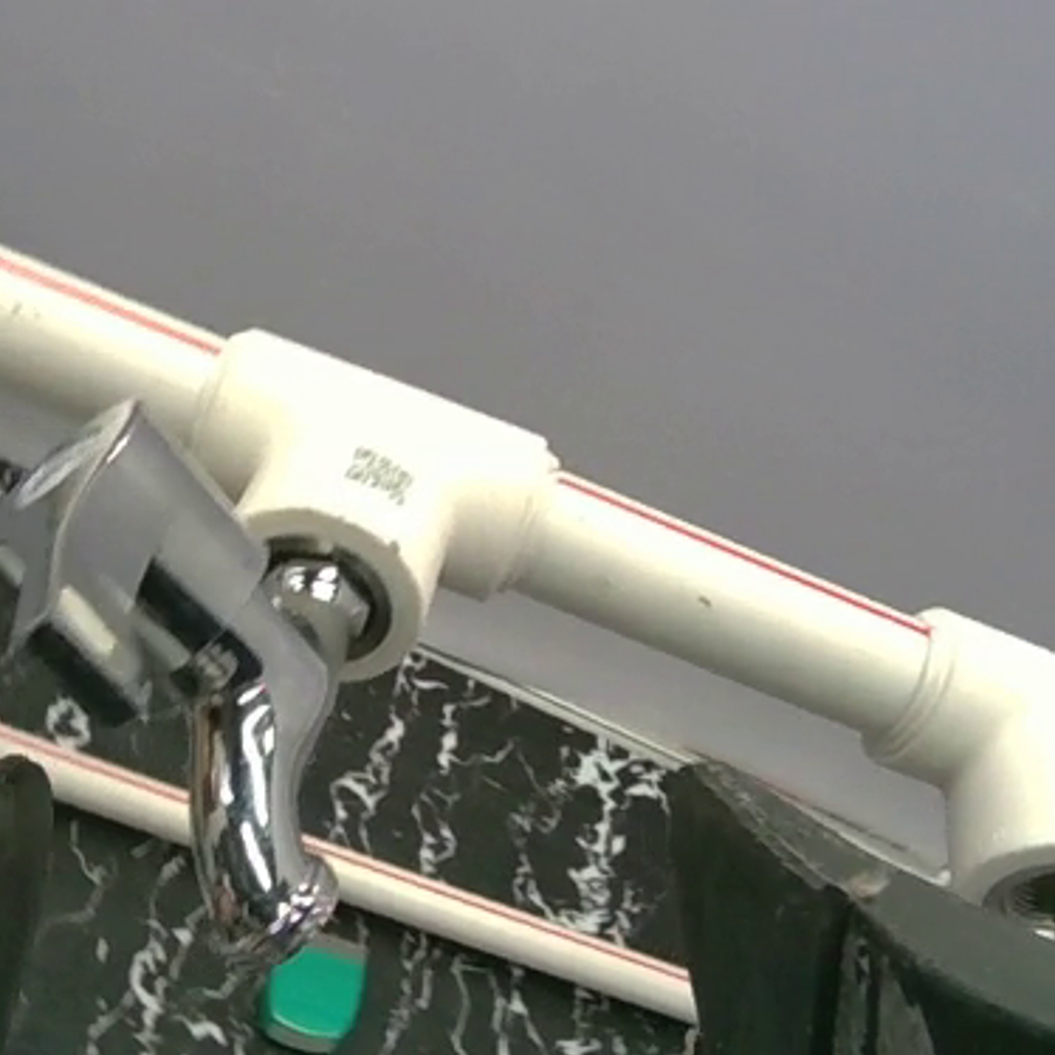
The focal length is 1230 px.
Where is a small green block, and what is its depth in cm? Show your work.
Location: (314, 991)
Endpoints: (299, 1050), (327, 938)
Apparent span = √((327 − 299)² + (1050 − 938)²) = 115 px
True span ≈ 5.3 cm
Distance from the camera = focal length × true span ÷ apparent span = 1230 × 5.3 ÷ 115 = 56.7 cm
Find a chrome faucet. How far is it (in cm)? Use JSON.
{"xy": [190, 613], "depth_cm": 16.3}
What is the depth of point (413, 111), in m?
0.62
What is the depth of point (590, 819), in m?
0.73
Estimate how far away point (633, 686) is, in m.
0.80
